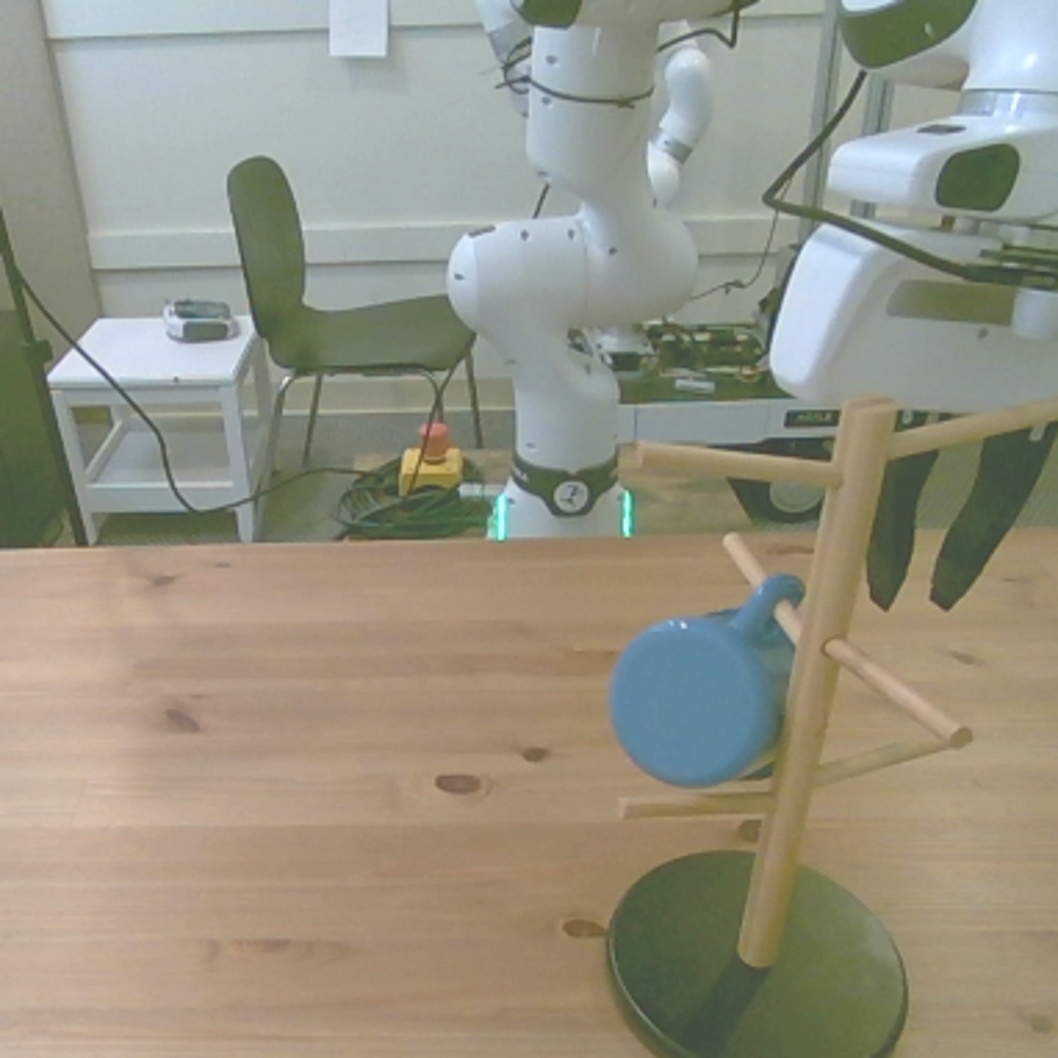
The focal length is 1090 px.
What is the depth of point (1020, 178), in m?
0.413
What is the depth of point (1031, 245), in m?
0.439
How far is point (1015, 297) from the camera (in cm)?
45.6
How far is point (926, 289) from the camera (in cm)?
44.7
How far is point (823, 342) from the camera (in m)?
0.444
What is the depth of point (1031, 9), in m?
0.413
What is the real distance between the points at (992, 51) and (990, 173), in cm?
6.1
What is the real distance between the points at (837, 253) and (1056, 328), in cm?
10.9
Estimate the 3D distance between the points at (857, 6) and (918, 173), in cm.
13.2
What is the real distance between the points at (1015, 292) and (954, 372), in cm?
3.9
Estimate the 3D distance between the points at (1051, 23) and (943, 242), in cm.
8.3
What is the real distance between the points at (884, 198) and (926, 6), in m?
0.095
